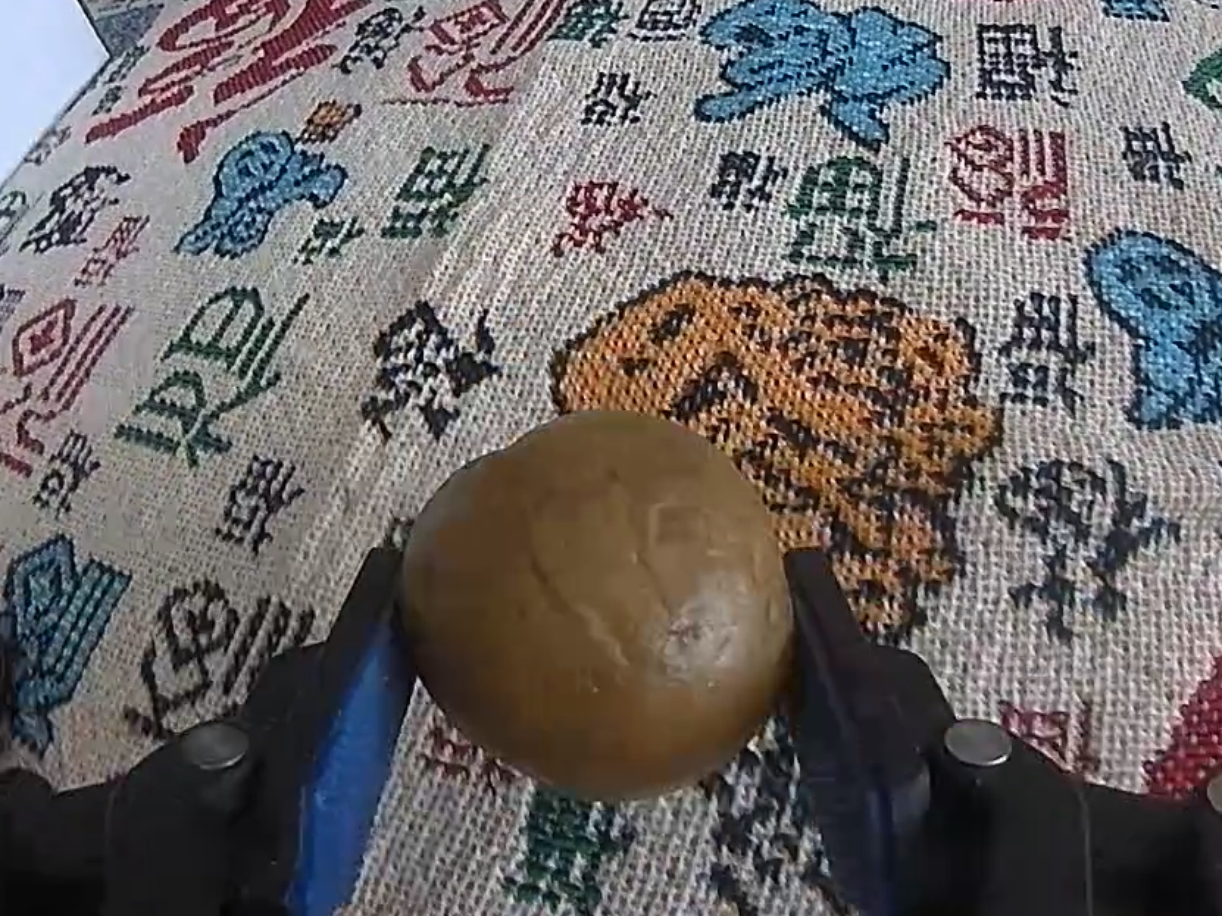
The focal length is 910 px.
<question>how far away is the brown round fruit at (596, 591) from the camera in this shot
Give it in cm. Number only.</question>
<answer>9.7</answer>
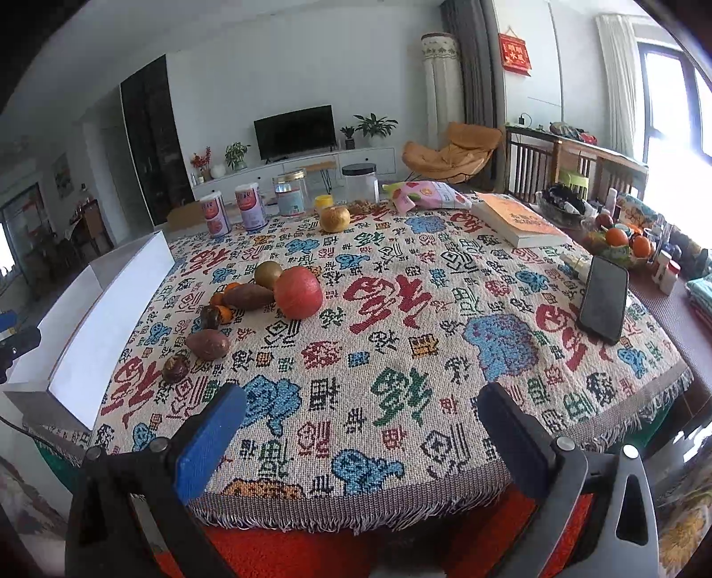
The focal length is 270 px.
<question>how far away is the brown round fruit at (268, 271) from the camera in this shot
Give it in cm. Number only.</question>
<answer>40.5</answer>
